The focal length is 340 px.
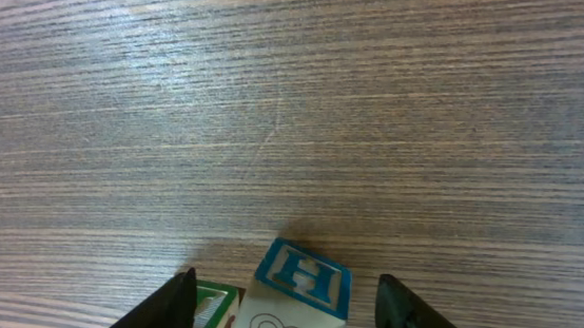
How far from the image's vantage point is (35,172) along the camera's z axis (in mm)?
143

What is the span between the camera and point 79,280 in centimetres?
15.0

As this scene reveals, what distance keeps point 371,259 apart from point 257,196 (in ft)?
0.153

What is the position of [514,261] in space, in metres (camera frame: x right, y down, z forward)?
(0.073, 0.032, 0.113)

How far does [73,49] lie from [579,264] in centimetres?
19.1

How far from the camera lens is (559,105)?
102 millimetres

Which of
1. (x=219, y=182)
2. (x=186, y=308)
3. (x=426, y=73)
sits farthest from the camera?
(x=219, y=182)

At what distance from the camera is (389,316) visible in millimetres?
83

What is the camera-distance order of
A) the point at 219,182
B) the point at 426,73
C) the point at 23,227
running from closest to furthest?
the point at 426,73, the point at 219,182, the point at 23,227

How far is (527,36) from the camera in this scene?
0.327 feet

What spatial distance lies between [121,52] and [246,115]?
0.172 ft

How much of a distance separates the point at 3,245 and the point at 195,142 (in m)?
0.113

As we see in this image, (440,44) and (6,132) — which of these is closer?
(440,44)

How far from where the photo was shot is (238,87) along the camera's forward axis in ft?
0.388

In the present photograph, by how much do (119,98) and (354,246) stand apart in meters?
0.103

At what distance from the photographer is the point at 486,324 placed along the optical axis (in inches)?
4.70

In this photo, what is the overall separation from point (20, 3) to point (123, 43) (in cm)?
4.6

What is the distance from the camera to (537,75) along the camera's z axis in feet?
0.332

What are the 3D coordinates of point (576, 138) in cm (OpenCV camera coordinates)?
(8.5, -0.8, 10.2)

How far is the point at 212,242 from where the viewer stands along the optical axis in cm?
13.3

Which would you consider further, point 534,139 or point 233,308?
point 233,308

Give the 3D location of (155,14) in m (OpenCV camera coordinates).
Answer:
(-0.048, -0.053, 0.119)

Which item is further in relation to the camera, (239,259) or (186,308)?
(239,259)
